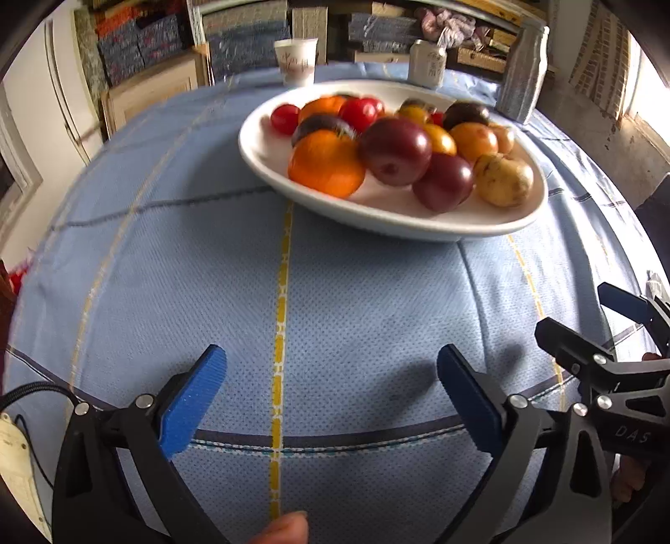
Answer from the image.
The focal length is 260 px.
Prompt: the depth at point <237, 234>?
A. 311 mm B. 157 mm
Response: B

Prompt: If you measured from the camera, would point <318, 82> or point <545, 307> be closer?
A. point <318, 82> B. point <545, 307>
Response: B

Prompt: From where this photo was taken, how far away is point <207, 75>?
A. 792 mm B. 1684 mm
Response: A

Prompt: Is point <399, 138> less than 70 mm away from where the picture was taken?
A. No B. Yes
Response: A

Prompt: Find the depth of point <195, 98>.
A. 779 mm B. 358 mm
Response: B

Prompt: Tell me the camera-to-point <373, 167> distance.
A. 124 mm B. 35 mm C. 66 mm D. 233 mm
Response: A

